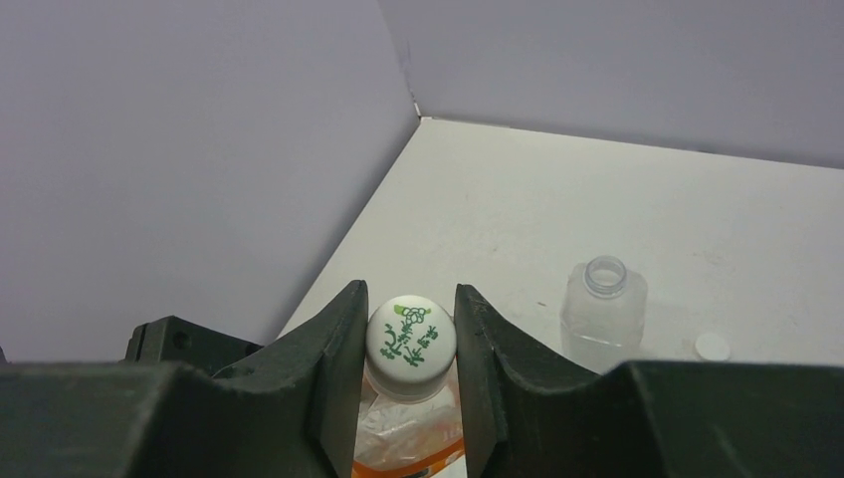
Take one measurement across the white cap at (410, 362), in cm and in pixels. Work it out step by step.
Real size ≈ 3.2 cm
Edge pixels: (410, 296), (410, 401)
Size in the image = 401 - 296 = 105 px
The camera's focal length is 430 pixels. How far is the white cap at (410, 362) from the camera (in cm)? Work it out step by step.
Distance from the camera = focal length * real size / size in the image = 430 * 3.2 / 105 = 13.1 cm
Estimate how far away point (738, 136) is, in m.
0.671
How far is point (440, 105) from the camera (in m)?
0.925
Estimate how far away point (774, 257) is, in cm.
58.2
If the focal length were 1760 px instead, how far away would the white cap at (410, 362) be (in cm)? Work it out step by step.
Distance from the camera = focal length * real size / size in the image = 1760 * 3.2 / 105 = 53.6 cm
